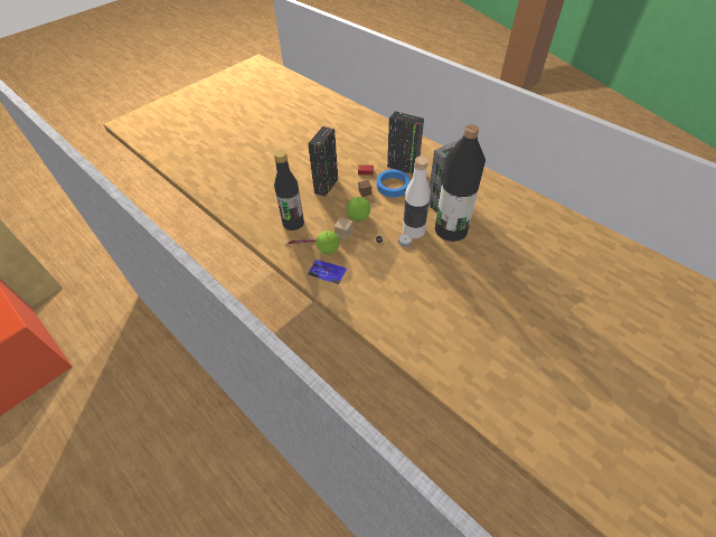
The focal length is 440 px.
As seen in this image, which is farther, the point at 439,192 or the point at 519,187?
the point at 519,187

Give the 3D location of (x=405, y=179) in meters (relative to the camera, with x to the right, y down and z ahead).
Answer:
(0.140, -0.262, 1.292)

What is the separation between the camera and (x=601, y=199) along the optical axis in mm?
1278

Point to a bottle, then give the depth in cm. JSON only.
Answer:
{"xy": [288, 194], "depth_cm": 109.3}

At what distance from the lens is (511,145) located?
1.38 meters

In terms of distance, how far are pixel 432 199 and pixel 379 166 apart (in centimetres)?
23.9

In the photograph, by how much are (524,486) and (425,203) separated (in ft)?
3.62

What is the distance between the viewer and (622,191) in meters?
1.22

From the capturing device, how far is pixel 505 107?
1.32 metres

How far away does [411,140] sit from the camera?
4.077 ft

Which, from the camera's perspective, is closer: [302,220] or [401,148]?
[302,220]

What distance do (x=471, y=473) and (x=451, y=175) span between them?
1.11m

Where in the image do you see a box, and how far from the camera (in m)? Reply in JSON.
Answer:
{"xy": [404, 141], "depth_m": 1.256}

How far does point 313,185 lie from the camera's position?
126.0 centimetres

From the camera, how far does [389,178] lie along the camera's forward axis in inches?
52.03

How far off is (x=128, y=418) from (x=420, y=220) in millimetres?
1399

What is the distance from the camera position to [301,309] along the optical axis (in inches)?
79.22

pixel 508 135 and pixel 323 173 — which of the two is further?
pixel 508 135

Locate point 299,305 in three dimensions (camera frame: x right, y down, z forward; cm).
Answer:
(-27.1, 17.3, 202.4)
